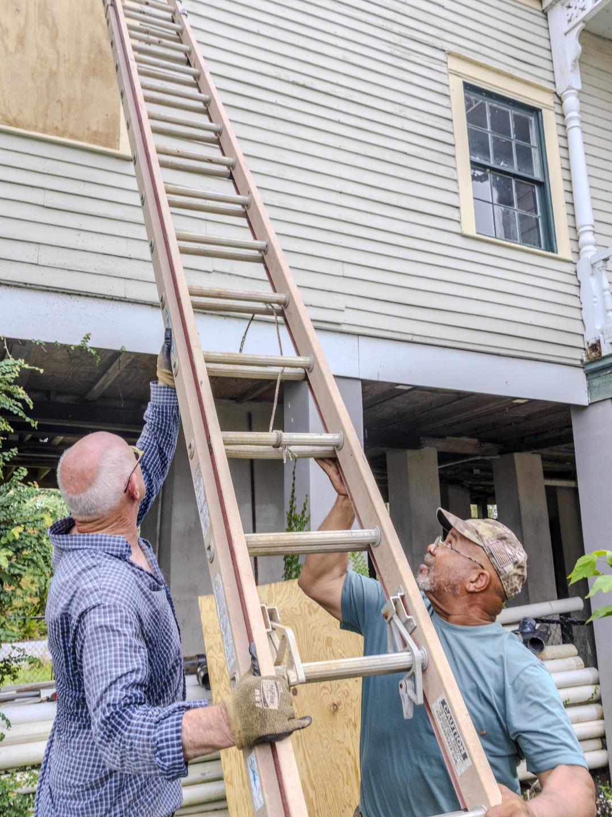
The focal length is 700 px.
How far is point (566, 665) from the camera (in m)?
6.031
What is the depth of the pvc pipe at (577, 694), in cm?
585.2
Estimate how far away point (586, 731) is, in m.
5.742
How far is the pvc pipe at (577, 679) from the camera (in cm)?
589.5
